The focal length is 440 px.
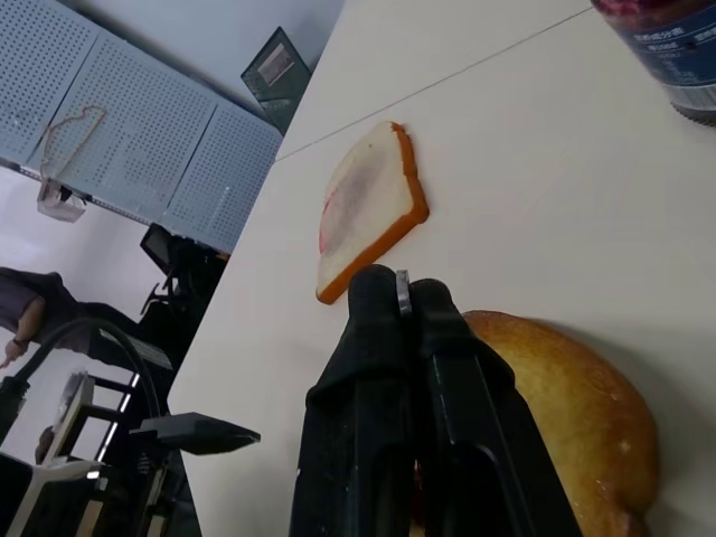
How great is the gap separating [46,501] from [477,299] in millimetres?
215

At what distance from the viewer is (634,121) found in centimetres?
17.4

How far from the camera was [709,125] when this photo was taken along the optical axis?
5.78 inches

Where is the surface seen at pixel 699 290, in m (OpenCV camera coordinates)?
(0.104, 0.007, 0.130)

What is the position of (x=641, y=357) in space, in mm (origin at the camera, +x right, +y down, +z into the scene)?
(90, 28, 136)

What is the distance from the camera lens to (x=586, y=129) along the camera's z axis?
0.19 meters

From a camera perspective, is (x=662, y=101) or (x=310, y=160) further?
(x=310, y=160)

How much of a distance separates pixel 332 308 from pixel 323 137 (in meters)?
0.27

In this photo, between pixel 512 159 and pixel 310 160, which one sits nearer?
pixel 512 159

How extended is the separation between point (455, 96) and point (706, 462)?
0.831ft

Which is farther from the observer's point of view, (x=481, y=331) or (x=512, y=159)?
(x=512, y=159)

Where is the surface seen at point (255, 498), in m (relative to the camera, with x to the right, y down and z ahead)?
(-0.066, 0.156, 0.296)

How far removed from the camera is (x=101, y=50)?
1.36 m

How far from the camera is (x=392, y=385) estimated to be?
64 millimetres

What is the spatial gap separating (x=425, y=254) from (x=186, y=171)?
1489mm

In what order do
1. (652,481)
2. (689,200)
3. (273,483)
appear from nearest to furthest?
(652,481), (689,200), (273,483)

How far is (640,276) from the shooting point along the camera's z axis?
0.15 m

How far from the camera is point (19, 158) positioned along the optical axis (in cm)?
130.3

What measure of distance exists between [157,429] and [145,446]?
17 millimetres

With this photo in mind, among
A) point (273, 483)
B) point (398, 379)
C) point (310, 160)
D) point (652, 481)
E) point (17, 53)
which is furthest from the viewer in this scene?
point (17, 53)

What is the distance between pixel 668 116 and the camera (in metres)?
0.16

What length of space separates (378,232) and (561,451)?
0.19 meters

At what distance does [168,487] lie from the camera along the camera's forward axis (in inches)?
9.50
